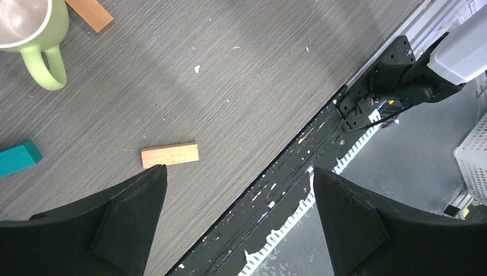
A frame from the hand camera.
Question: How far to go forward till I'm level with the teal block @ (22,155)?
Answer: 2.9 inches

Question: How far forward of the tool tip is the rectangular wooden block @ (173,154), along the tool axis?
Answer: 4.7 inches

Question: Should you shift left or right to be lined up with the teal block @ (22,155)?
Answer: left

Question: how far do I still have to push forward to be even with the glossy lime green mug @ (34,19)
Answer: 7.3 inches

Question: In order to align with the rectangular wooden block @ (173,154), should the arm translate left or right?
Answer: left

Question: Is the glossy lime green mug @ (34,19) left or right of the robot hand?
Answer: left

